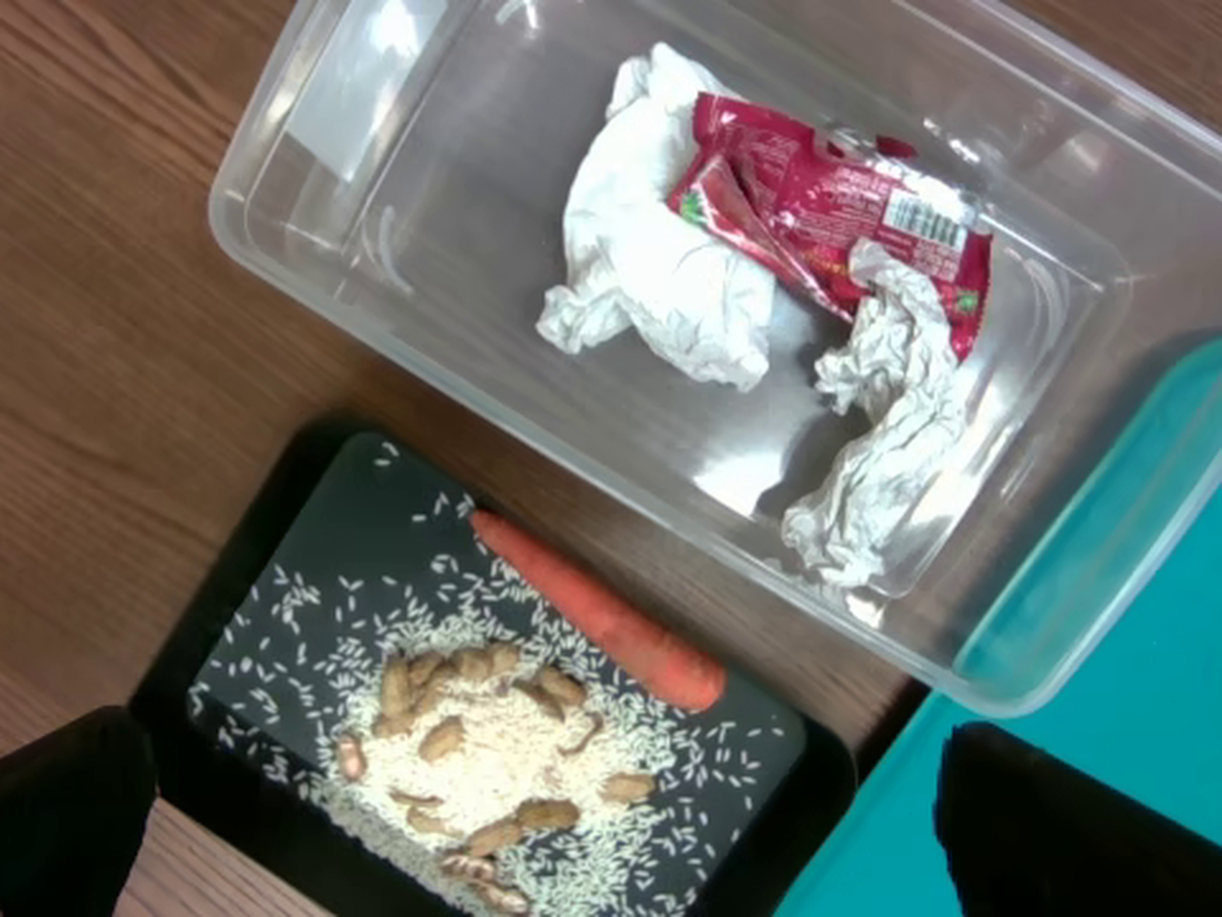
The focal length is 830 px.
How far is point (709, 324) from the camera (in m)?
0.326
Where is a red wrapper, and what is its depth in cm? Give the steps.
Position in the image: (790, 192)
Endpoints: (688, 169), (990, 270)
Size in pixels = sqrt((990 - 688)^2 + (270 - 169)^2) = 318 px
Actual size ≈ 12.4 cm
Depth = focal length * actual size / size in pixels = 830 * 12.4 / 318 = 32.4 cm
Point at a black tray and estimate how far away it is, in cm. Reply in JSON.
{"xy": [355, 518], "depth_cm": 37.3}
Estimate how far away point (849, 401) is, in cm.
32.9
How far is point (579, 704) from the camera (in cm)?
37.0
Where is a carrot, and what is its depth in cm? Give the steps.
Position in the image: (683, 676)
Endpoints: (481, 540), (715, 699)
Size in pixels = sqrt((715 - 481)^2 + (699 - 540)^2) = 283 px
Actual size ≈ 11.9 cm
Depth = focal length * actual size / size in pixels = 830 * 11.9 / 283 = 34.9 cm
